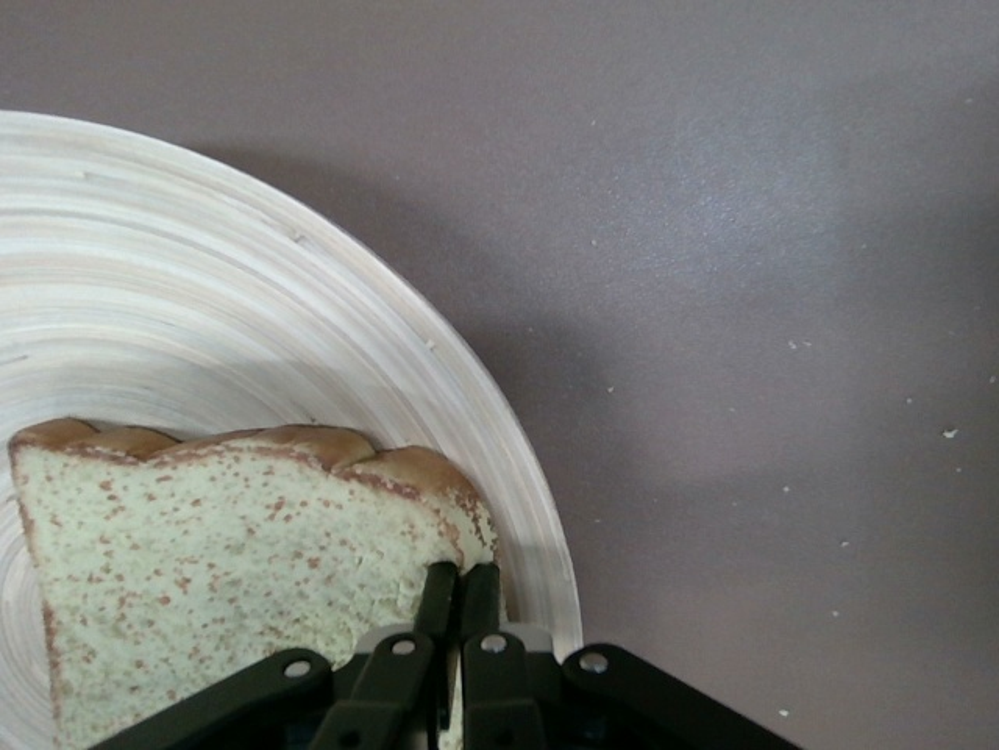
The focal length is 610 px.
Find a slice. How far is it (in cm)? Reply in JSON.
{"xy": [203, 563], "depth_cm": 16.2}
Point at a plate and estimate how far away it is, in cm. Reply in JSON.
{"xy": [233, 297], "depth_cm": 16.4}
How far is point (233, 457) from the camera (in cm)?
15.5
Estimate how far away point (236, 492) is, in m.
0.156
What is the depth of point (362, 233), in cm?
19.2
